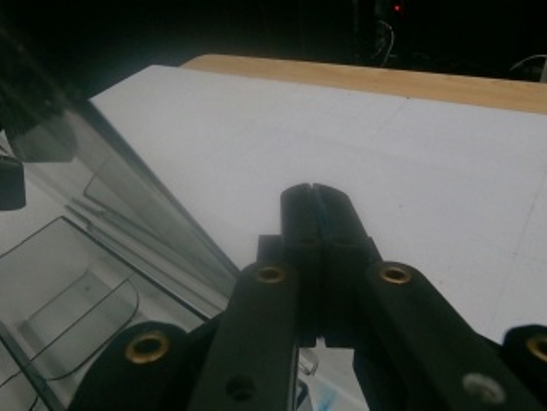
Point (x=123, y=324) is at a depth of 21 centimeters.
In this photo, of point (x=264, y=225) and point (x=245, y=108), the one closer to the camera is point (x=264, y=225).
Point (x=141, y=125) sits 41 centimeters from the camera.
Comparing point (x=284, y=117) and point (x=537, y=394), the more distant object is point (x=284, y=117).
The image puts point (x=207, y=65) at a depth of 54 centimeters.
